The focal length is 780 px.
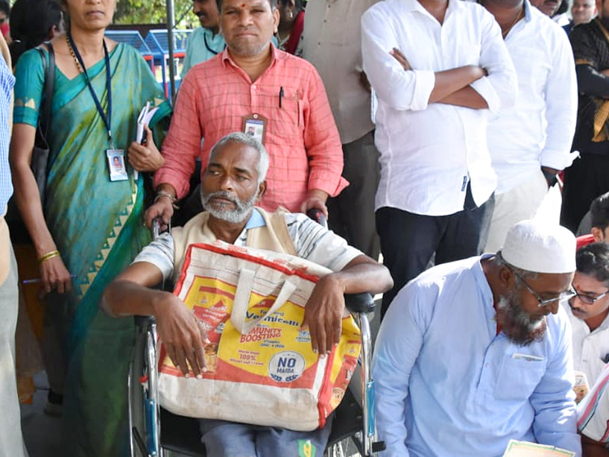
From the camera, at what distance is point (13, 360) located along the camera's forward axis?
2033mm

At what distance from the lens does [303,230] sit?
2406mm

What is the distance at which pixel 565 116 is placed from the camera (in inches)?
140

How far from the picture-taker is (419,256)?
3094mm

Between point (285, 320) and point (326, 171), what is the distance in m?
0.82

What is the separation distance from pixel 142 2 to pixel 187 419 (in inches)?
669

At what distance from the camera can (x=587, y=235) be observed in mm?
3603

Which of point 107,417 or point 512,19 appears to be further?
point 512,19

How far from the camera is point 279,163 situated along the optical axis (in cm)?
279

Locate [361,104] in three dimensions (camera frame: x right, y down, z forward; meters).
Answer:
(0.26, -0.57, 3.56)

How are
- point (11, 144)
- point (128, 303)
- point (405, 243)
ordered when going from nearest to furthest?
point (128, 303)
point (11, 144)
point (405, 243)

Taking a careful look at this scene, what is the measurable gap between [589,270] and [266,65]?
4.50 ft

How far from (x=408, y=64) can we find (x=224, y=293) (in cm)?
134

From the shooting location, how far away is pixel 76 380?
2.75 meters

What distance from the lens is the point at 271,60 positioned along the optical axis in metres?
2.84

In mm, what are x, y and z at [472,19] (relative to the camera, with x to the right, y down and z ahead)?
(682, -845, 3137)

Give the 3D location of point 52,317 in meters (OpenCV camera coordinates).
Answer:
(-0.95, 0.34, 2.92)

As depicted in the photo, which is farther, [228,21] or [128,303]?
[228,21]

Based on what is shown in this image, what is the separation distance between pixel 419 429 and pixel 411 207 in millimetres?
990

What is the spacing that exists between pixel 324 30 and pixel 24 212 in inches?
68.4

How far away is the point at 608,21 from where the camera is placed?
4.36 meters

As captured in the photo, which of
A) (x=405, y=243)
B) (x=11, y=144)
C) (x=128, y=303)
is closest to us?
(x=128, y=303)

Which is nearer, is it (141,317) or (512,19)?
(141,317)
